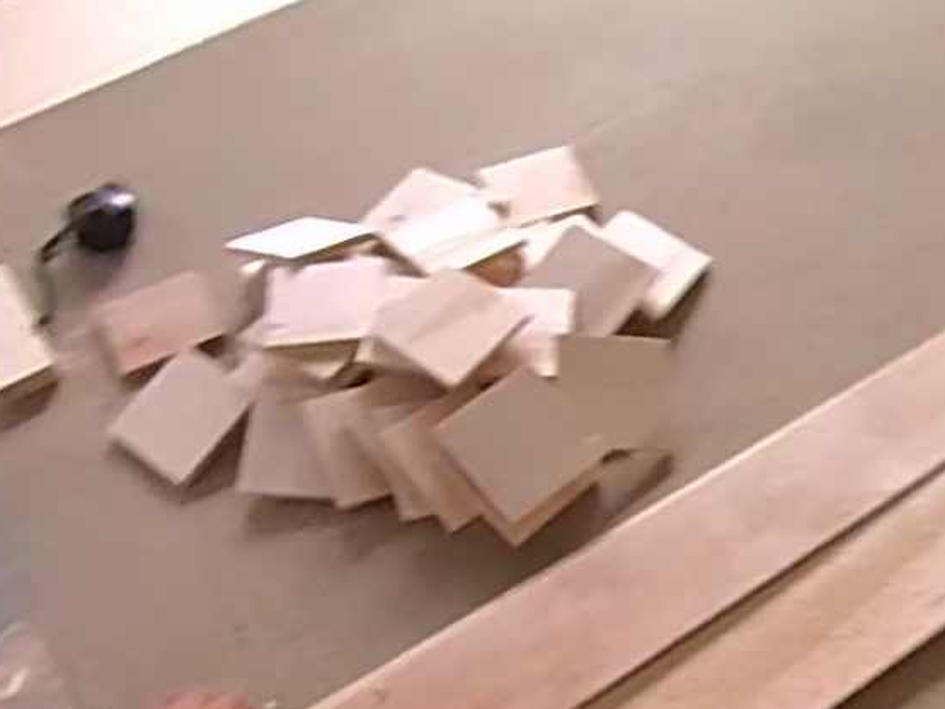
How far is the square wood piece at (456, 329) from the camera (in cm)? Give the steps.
Edges: (402, 367), (488, 282)
Real size: about 9.3 cm
Apparent size = sqrt((488 - 402)^2 + (367 - 282)^2) = 121 px
Focal length: about 1100 px
Depth = focal length * real size / apparent size = 1100 * 9.3 / 121 = 84.5 cm
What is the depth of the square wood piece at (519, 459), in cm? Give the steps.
Edges: (463, 480), (580, 402)
Real size: about 10.2 cm
Apparent size = sqrt((580 - 463)^2 + (480 - 402)^2) = 141 px
Depth = focal length * real size / apparent size = 1100 * 10.2 / 141 = 79.6 cm
